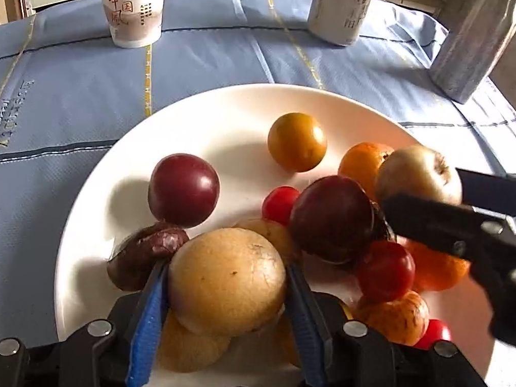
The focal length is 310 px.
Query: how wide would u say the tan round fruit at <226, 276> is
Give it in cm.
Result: Approximately 4.1 cm.
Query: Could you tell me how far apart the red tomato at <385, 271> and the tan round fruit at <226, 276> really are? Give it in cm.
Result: Approximately 7.3 cm.
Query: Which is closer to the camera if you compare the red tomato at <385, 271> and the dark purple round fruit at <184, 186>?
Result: The red tomato.
